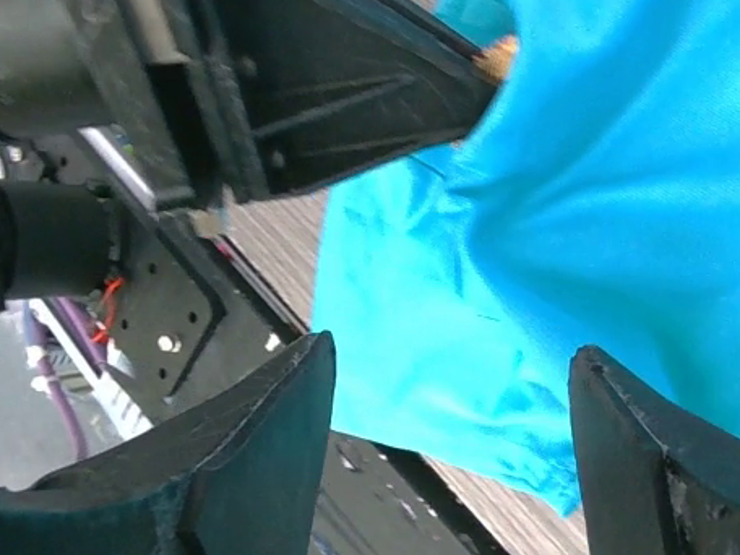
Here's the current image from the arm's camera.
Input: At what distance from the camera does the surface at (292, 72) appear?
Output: about 19.1 centimeters
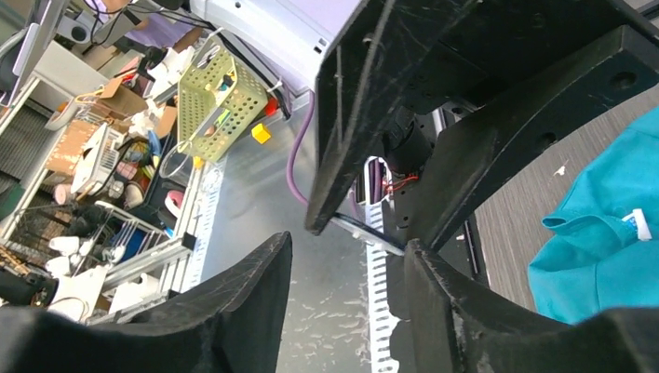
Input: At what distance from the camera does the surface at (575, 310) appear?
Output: about 31.0 centimeters
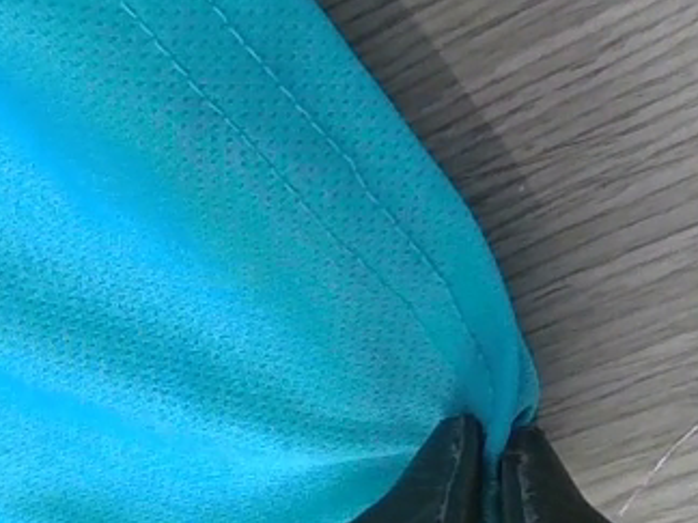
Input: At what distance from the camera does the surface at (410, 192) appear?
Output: about 12.9 centimeters
